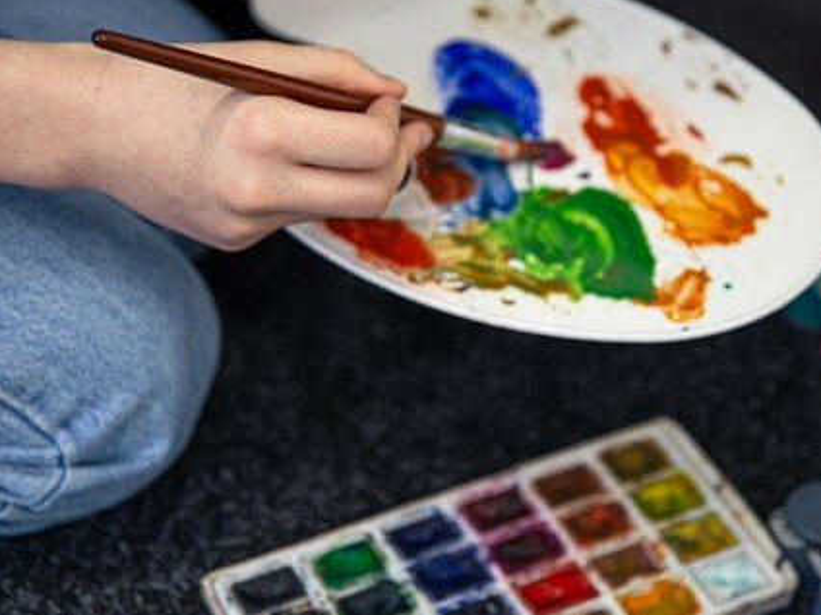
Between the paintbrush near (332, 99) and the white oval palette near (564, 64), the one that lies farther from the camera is the white oval palette.
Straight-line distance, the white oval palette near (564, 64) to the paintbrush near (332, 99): 0.159 m.
